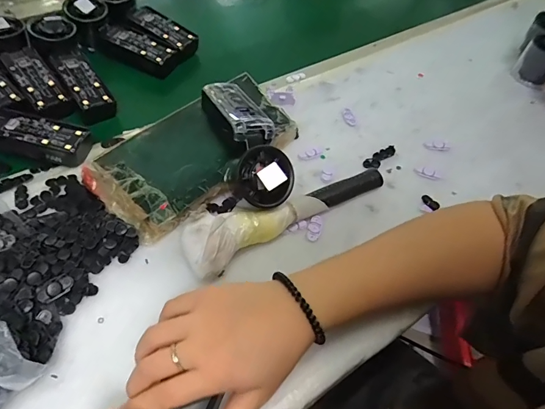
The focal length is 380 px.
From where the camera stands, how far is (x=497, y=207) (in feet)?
1.091

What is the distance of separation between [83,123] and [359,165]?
13.31 inches

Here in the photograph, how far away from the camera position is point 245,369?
10.06 inches

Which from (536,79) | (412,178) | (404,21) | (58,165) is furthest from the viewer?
(404,21)

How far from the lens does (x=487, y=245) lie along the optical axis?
321mm

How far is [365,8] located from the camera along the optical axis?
0.898 meters

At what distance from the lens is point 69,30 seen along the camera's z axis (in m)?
0.478

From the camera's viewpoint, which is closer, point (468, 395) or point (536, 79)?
point (468, 395)

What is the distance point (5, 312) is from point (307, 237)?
0.268 metres

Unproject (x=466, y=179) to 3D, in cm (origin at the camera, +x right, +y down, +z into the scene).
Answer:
(22.1, -2.8, 45.1)

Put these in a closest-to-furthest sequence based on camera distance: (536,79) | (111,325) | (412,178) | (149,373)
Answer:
(149,373)
(111,325)
(412,178)
(536,79)

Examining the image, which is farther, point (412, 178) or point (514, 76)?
point (514, 76)

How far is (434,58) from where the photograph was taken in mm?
593

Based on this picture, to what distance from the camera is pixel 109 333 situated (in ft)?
0.993

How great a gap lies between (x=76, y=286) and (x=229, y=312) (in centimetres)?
14.4

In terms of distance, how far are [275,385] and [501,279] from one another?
0.197 metres

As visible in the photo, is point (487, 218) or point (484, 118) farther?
point (484, 118)

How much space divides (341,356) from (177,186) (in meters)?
0.217

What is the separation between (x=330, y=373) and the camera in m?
0.310

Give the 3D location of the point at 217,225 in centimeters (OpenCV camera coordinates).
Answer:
(-5.0, 1.9, 33.5)

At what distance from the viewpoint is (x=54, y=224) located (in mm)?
344

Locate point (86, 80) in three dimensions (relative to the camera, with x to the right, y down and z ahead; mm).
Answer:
(-233, -154, 455)

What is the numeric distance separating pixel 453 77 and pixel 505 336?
15.76 inches
